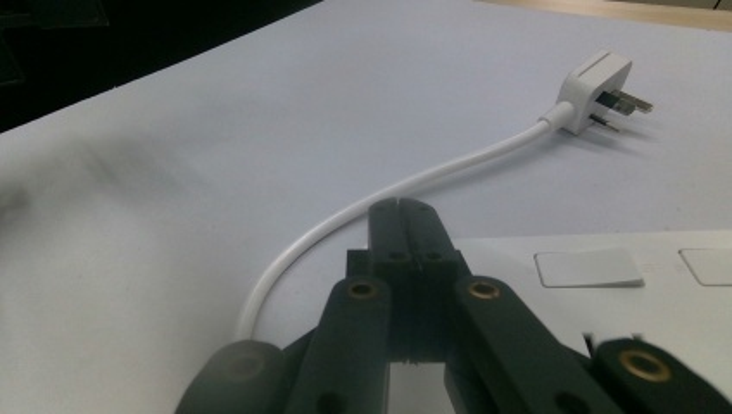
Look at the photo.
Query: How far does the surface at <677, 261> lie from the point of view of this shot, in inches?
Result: 4.7 inches.
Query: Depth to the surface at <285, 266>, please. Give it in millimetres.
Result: 172 millimetres.
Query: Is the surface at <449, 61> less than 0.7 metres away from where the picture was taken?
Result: Yep.
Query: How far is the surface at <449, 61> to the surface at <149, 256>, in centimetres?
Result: 25.4 centimetres.
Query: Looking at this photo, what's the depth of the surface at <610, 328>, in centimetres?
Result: 10.7 centimetres.
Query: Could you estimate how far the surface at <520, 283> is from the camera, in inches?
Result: 4.8 inches.
